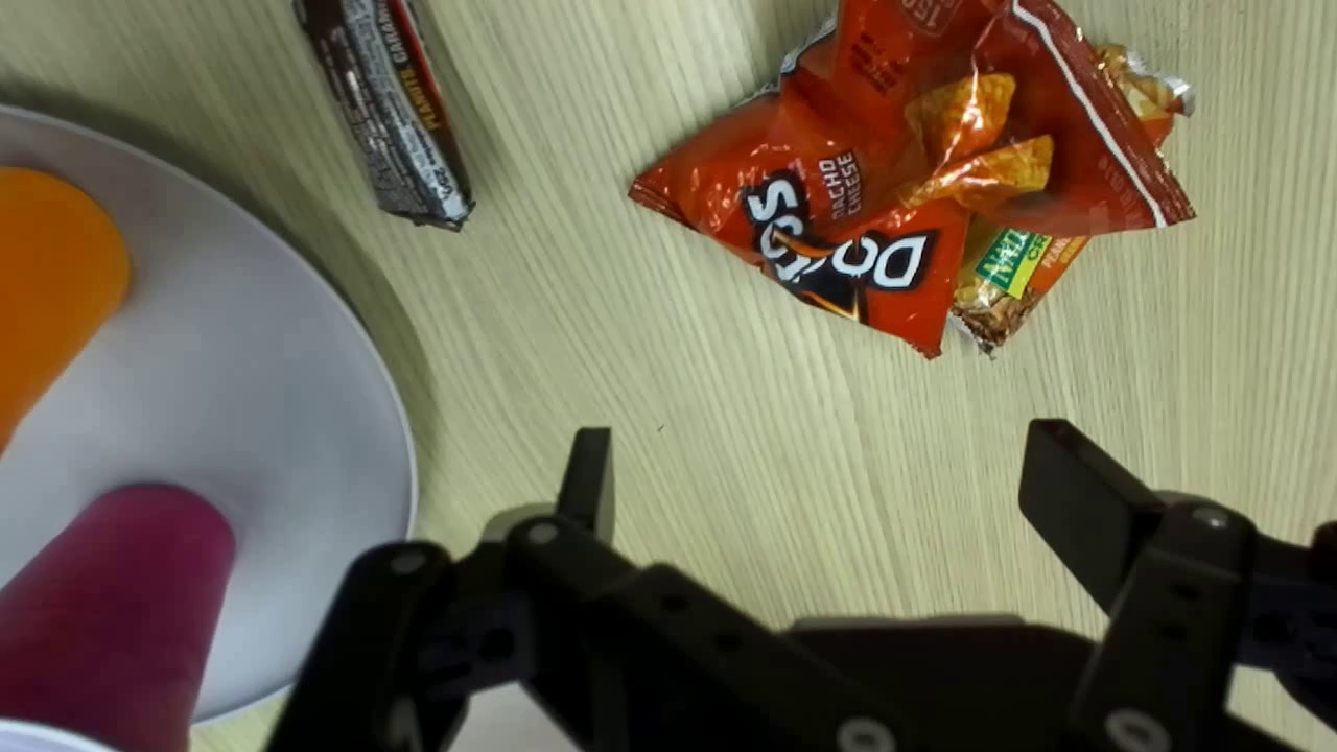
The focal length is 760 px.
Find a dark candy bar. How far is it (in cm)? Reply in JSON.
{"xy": [385, 106], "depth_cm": 22.9}
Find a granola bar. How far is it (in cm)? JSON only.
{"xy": [1013, 260], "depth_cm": 29.8}
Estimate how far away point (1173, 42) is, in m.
0.298
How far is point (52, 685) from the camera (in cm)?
20.4
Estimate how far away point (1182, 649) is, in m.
0.080
